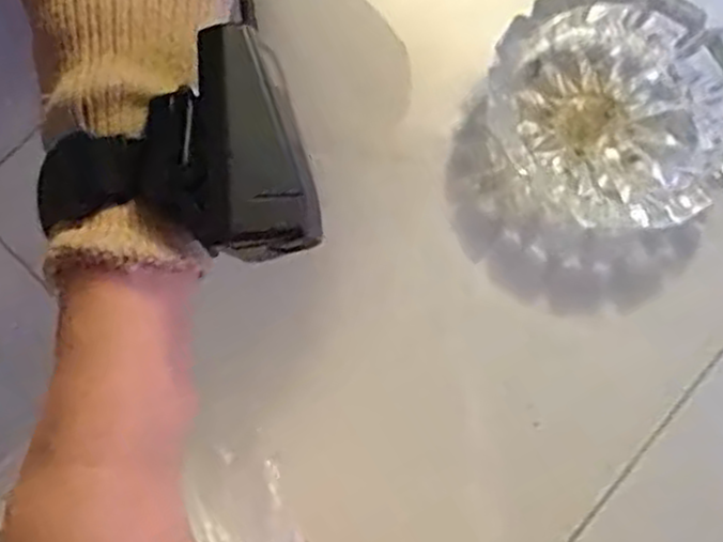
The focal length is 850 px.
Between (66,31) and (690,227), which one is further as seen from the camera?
(690,227)

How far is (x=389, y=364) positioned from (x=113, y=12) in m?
0.317

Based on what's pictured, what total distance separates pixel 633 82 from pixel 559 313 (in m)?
0.162

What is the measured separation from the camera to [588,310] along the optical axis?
1.764 ft

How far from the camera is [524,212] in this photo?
1.773ft

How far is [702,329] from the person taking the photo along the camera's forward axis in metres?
0.540

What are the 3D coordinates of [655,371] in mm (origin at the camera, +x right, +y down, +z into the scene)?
(165, 56, 531)

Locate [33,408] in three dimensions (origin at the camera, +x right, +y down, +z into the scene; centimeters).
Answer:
(-19.8, 8.4, 49.4)

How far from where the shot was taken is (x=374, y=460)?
0.513 m

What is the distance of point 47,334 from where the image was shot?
0.501 m

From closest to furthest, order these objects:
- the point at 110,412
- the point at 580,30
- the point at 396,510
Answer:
the point at 110,412 < the point at 396,510 < the point at 580,30

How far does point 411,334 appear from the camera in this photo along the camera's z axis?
1.739 feet

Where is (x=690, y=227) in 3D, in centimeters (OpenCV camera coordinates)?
(19.3, -2.8, 54.9)

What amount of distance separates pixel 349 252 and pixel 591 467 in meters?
0.184

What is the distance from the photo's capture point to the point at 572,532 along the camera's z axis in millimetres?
513

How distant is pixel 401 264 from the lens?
0.539 metres

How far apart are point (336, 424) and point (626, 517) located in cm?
18.4

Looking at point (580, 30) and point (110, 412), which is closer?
point (110, 412)

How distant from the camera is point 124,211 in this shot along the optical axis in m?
0.249

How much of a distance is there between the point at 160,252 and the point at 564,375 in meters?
0.335

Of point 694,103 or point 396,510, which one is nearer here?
point 396,510

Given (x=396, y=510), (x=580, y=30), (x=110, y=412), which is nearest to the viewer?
(x=110, y=412)

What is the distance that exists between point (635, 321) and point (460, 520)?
0.156m
